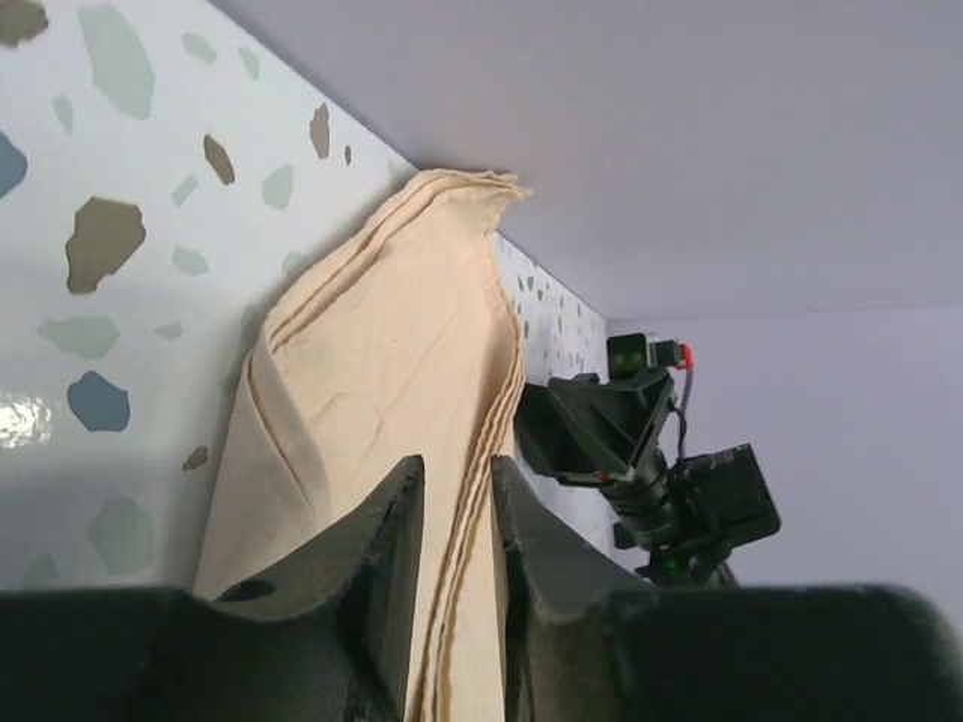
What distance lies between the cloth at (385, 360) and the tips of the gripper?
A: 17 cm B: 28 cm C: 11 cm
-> C
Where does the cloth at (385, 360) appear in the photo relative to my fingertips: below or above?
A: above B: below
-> A
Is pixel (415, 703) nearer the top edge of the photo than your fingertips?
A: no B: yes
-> A
